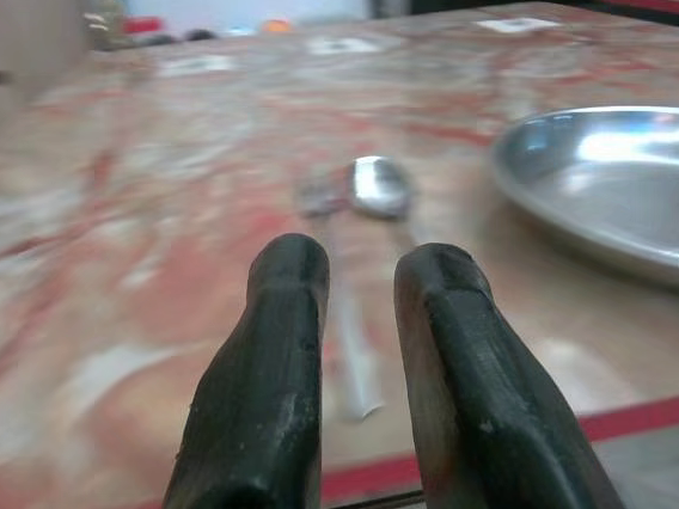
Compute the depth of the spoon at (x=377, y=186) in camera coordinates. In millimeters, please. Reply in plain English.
The spoon at (x=377, y=186) has a depth from the camera of 296 millimeters.
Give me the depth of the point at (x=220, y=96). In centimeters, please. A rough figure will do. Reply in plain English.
Looking through the camera, the point at (x=220, y=96) is about 55 centimeters away.
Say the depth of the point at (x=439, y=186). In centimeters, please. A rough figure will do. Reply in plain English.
The estimated depth of the point at (x=439, y=186) from the camera is 32 centimeters.
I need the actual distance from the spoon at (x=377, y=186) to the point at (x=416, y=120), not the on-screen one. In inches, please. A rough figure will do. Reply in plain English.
The distance of the spoon at (x=377, y=186) from the point at (x=416, y=120) is about 6 inches.
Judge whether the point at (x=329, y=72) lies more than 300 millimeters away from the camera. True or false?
true
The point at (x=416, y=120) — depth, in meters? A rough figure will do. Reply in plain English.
The camera is separated from the point at (x=416, y=120) by 0.43 meters.
